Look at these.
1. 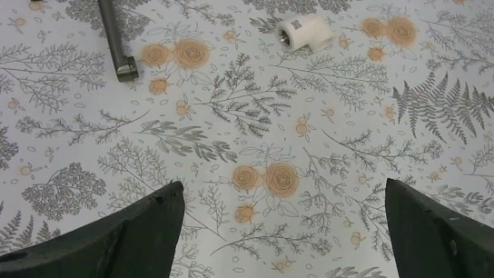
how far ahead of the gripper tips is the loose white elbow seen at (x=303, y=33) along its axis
0.287 meters.
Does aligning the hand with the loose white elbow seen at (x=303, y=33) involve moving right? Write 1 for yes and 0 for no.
1
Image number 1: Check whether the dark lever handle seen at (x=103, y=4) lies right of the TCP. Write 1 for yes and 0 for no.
0
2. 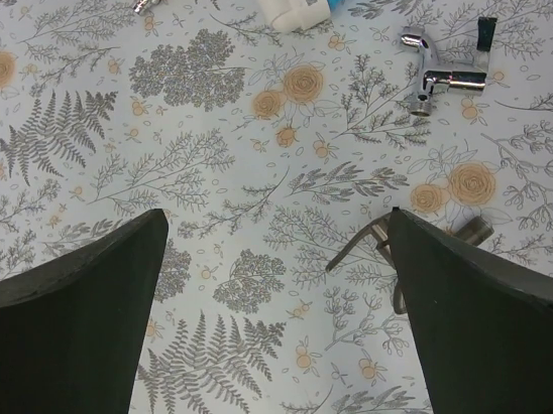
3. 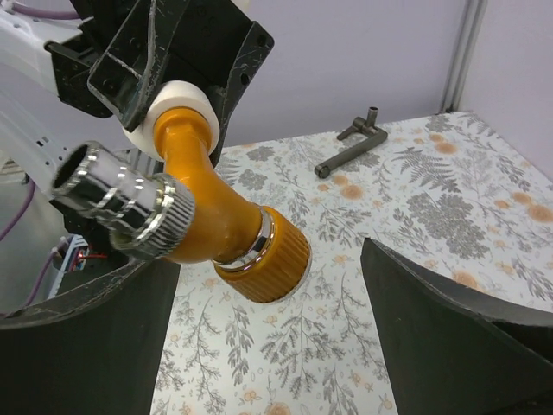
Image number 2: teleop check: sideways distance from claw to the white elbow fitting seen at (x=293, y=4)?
Right 0.016 meters.
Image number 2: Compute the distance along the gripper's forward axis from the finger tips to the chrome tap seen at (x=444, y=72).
0.205 meters.
